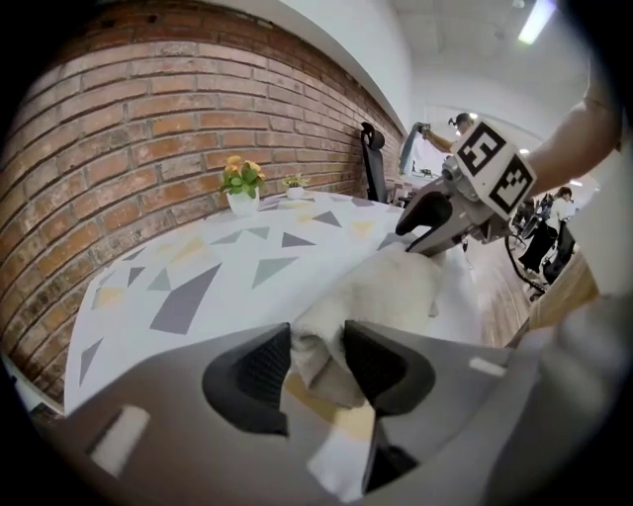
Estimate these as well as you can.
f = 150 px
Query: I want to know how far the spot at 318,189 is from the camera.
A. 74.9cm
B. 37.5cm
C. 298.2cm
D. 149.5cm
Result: A.
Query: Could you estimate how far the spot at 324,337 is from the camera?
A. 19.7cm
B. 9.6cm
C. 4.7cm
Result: B.
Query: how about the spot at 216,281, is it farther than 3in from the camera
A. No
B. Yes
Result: B.
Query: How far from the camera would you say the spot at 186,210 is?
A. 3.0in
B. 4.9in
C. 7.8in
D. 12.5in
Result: D.
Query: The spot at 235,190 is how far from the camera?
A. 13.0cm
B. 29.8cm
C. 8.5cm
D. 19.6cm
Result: B.
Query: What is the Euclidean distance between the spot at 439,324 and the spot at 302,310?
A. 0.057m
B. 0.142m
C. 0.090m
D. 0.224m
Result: B.
